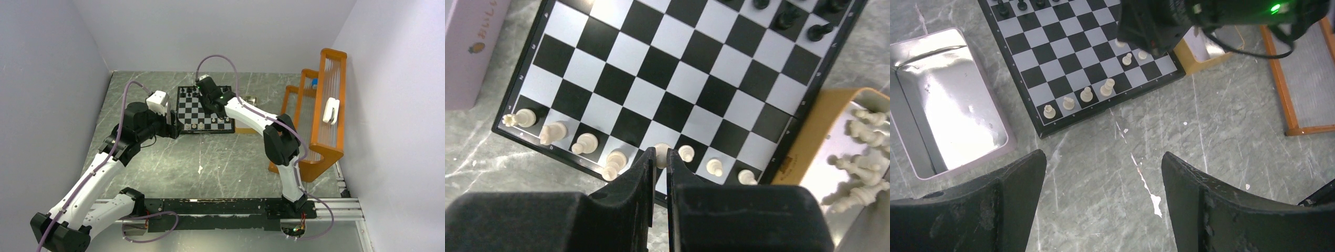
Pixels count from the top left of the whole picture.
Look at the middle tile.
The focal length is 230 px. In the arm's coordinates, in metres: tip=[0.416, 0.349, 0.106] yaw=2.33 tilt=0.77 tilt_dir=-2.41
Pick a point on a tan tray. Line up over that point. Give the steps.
Tan tray: at (828, 105)
Spot straight below the gripper: (663, 135)
Offset right in the image ≈ 0.158 m
Offset up in the image ≈ 0.031 m
Image right, in the arm's axes = (cos(yaw), sin(yaw)) = (cos(2.33), sin(2.33)) = (-0.688, 0.725)
Image up, in the arm's axes = (-sin(yaw), cos(yaw)) = (-0.725, -0.688)
Move = offset right × image right + offset up × image up = 0.158 × (-0.688, 0.725) + 0.031 × (-0.725, -0.688) = (-0.131, 0.093) m
New position = tip + move = (0.416, 0.349) + (-0.131, 0.093) = (0.285, 0.442) m
Distance to move = √((-0.131)² + 0.093²) = 0.161 m
Lined up already (within 0.02 m)? 0.161 ≥ 0.02, so no
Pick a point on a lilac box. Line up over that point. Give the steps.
Lilac box: at (466, 47)
Spot straight below the gripper: (663, 135)
Offset right in the image ≈ -0.175 m
Offset up in the image ≈ 0.080 m
Image right, in the arm's axes = (cos(yaw), sin(yaw)) = (cos(2.33), sin(2.33)) = (-0.688, 0.725)
Image up, in the arm's axes = (-sin(yaw), cos(yaw)) = (-0.725, -0.688)
Move = offset right × image right + offset up × image up = -0.175 × (-0.688, 0.725) + 0.080 × (-0.725, -0.688) = (0.062, -0.182) m
New position = tip + move = (0.416, 0.349) + (0.062, -0.182) = (0.478, 0.167) m
Distance to move = √(0.062² + (-0.182)²) = 0.192 m
Lined up already (within 0.02 m)? 0.192 ≥ 0.02, so no
